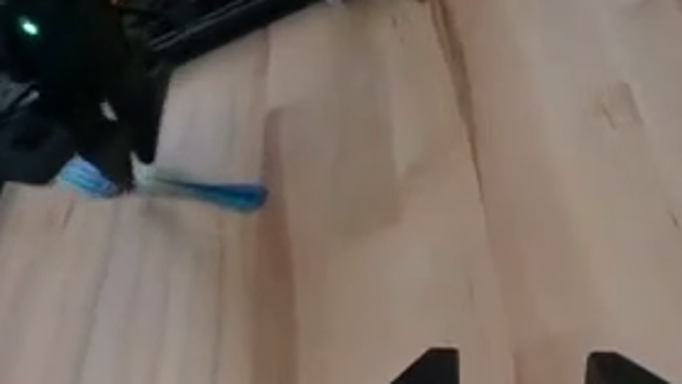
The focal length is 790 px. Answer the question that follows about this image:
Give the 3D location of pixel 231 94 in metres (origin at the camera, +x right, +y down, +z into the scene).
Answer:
(-0.079, -0.072, 0.615)

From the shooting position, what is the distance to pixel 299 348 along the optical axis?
410 mm

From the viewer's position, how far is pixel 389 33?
0.566m

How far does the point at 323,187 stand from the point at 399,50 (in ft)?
0.394

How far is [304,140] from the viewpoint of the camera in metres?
0.529

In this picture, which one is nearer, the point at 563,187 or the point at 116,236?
the point at 563,187

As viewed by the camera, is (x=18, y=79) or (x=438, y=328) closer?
(x=438, y=328)

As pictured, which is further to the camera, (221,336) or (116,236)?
(116,236)

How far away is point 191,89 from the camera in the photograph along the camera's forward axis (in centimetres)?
65.0

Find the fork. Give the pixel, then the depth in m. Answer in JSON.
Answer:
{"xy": [206, 192], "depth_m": 0.538}

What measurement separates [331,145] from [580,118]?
164mm

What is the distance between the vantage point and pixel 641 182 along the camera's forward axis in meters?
0.371

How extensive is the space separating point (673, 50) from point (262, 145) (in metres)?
0.271

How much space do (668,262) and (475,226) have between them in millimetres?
105

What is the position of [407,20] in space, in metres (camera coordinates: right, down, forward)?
(0.048, -0.120, 0.567)

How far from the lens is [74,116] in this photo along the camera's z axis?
0.483m

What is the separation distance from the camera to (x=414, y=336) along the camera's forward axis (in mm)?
378

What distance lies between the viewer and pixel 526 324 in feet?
1.150
